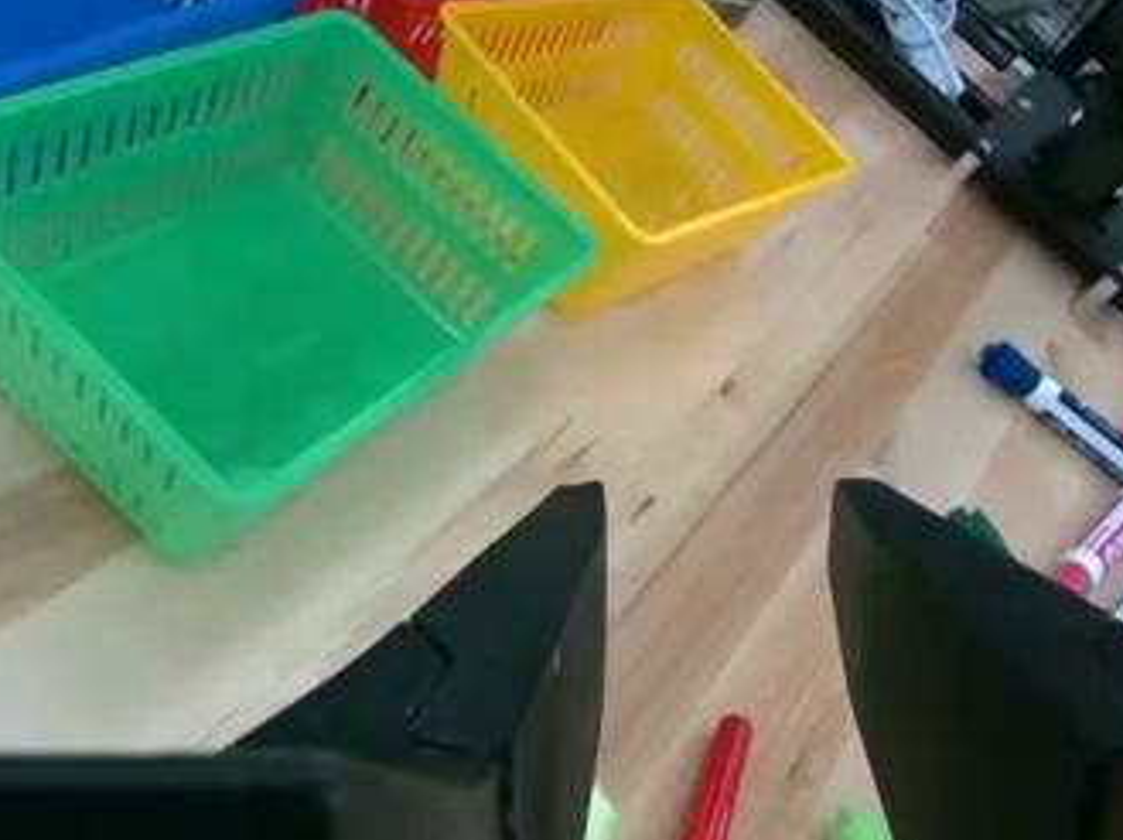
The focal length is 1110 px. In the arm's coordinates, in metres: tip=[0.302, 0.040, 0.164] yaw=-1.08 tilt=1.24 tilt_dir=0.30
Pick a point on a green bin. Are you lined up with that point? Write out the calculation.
Green bin: at (230, 285)
Where the gripper would land if lowered vertically: below the image
Error right in the image: about -0.058 m
Error up in the image: about 0.185 m
Image right, in the arm's axes = (cos(yaw), sin(yaw)) = (cos(-1.08), sin(-1.08)) = (0.471, -0.882)
Image up, in the arm's axes = (-sin(yaw), cos(yaw)) = (0.882, 0.471)
Move = error right * image right + error up * image up = -0.058 * (0.471, -0.882) + 0.185 * (0.882, 0.471) = (0.136, 0.138) m
Target = tip + move = (0.302, 0.040) + (0.136, 0.138) = (0.438, 0.178) m
Length of the move = sqrt(0.136^2 + 0.138^2) = 0.194 m
Lined up (within 0.02 m)? 0.194 >= 0.02, so no
